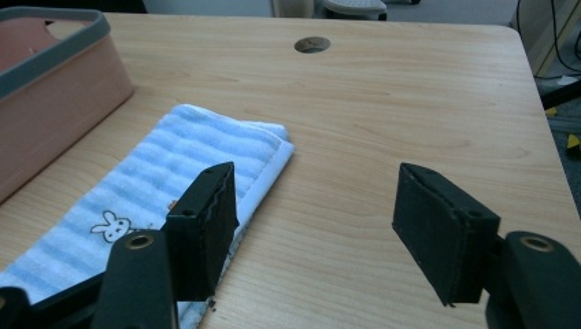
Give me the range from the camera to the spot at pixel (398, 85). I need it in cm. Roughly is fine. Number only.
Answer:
32
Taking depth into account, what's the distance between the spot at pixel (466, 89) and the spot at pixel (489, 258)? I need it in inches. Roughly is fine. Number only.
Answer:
11
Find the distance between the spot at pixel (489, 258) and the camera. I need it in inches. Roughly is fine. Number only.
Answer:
3
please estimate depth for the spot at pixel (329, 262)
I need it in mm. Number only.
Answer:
191
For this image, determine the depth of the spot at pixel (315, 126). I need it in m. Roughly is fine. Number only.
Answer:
0.28
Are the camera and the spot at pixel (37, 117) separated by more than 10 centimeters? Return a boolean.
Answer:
true
